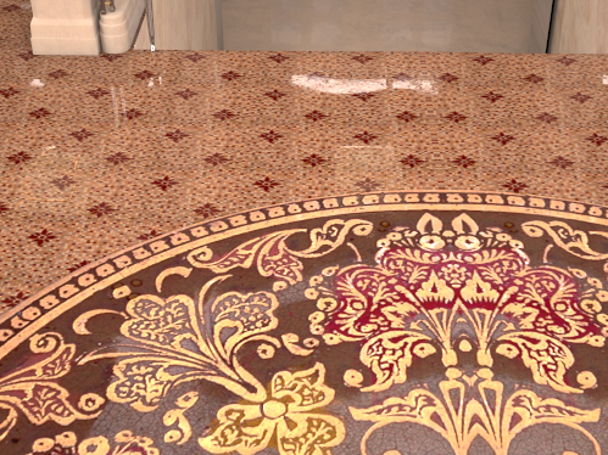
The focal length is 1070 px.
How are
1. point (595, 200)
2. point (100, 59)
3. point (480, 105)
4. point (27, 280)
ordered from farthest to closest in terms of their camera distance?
point (100, 59) → point (480, 105) → point (595, 200) → point (27, 280)

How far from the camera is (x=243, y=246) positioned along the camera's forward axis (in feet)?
18.2

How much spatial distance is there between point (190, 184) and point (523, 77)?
8.12 feet

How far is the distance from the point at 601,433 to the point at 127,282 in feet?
7.75

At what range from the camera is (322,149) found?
6.36m

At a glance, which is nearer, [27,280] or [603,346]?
[603,346]

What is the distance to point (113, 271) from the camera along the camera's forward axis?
537 centimetres

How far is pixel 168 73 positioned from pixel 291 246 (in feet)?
7.05

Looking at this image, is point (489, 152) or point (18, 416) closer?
point (18, 416)

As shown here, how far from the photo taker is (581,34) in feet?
36.7

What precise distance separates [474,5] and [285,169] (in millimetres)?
10313

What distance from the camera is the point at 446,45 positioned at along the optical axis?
1458 centimetres

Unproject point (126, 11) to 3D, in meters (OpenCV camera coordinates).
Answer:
(-1.21, -1.47, 7.45)

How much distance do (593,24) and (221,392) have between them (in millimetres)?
7375

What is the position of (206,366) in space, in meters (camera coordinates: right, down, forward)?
(-0.43, 0.62, 4.78)

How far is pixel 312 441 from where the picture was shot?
4.39 m

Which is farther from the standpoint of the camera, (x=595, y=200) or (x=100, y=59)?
(x=100, y=59)

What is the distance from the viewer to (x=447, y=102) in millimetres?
6832

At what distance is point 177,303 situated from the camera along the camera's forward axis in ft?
16.9

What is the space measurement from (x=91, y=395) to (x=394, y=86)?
3.26 meters

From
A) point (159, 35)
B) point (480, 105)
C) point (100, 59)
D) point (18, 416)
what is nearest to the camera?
point (18, 416)

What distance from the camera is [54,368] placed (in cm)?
478

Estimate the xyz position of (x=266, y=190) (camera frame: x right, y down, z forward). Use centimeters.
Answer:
(-21, -20, 598)
